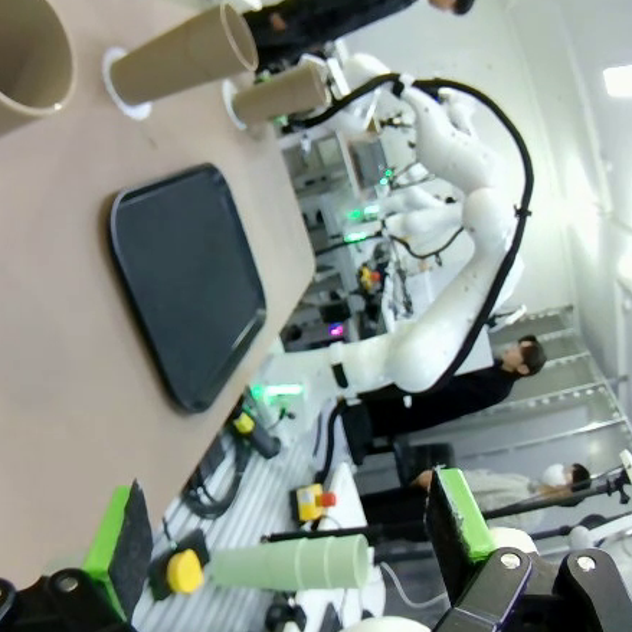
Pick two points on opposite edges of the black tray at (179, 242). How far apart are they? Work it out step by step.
True size ~ 26.2 cm
Opposite edges: (156, 183), (227, 379)
Apparent size = sqrt((227 - 156)**2 + (379 - 183)**2) = 208 px
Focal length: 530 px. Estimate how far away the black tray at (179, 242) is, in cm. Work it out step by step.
Depth = focal length * true size / apparent size = 530 * 26.2 / 208 = 66.8 cm
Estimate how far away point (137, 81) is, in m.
0.564
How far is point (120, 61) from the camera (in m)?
0.565
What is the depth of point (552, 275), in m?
4.594
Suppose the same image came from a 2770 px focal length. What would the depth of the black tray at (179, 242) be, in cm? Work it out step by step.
Depth = focal length * true size / apparent size = 2770 * 26.2 / 208 = 348.9 cm
